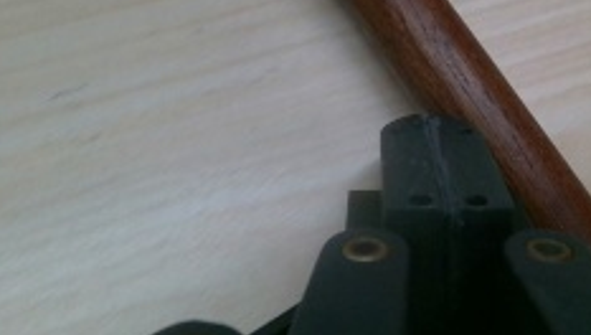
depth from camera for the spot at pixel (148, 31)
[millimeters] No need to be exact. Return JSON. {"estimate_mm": 123}
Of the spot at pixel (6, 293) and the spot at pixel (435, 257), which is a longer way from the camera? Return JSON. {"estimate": "spot at pixel (6, 293)"}
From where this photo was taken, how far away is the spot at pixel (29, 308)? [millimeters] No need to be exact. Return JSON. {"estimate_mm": 111}
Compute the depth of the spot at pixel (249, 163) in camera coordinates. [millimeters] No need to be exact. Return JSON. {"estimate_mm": 116}
